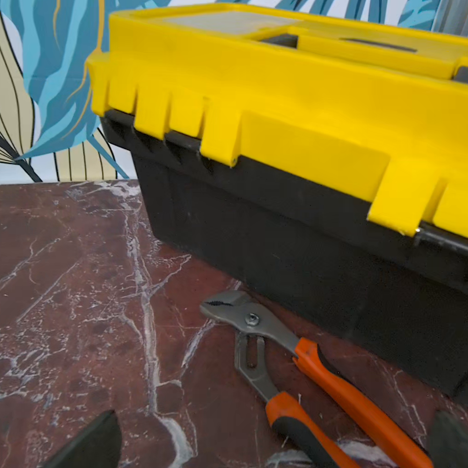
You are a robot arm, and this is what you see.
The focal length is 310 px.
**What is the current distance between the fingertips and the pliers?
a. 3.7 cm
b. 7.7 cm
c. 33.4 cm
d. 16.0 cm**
d.

